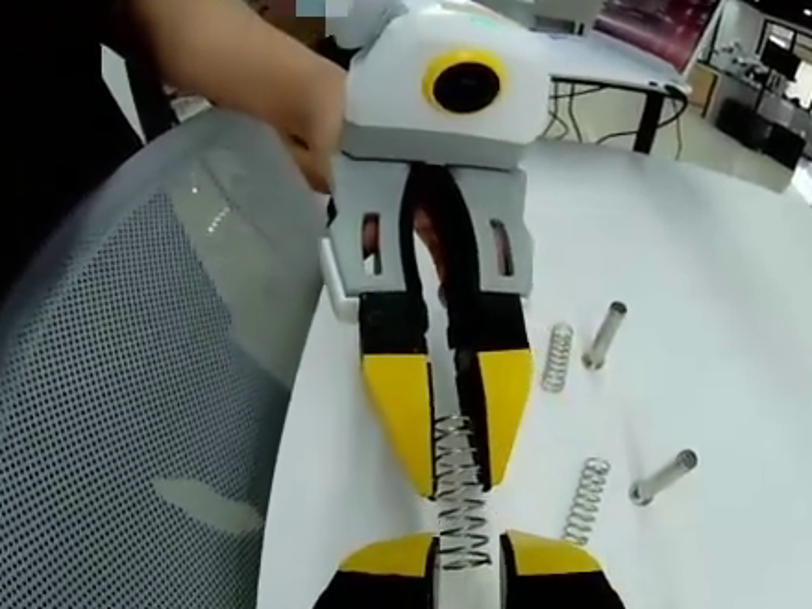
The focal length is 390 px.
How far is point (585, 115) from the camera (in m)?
2.62
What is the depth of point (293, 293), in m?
0.29
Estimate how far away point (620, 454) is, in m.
0.23
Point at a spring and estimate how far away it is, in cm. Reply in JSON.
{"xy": [459, 491], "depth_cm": 12.6}
